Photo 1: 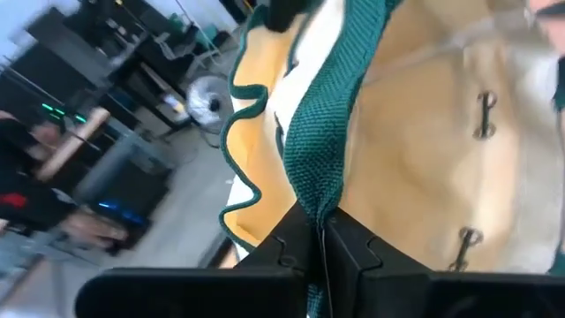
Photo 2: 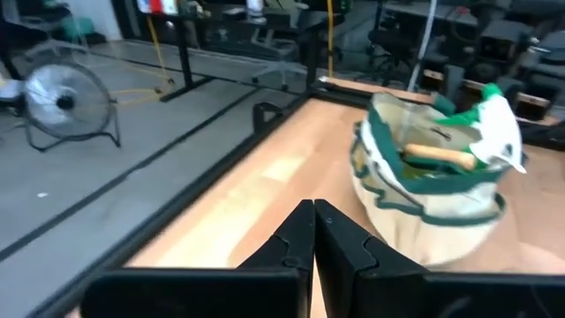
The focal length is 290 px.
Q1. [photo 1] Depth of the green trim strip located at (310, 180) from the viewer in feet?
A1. 0.3

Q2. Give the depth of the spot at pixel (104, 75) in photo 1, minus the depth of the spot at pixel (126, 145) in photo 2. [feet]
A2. 2.1

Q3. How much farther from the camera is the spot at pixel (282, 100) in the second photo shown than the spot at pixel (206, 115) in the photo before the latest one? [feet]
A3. 1.5

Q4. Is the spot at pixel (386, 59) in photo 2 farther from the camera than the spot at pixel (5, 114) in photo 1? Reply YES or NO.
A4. YES

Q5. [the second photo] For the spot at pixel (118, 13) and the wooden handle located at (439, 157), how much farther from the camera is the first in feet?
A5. 13.0

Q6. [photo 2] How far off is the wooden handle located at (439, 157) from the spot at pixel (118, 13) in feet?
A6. 17.3

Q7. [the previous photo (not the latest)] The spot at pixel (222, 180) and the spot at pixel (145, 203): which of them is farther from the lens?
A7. spot at pixel (145, 203)

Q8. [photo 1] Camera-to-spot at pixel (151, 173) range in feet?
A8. 9.0

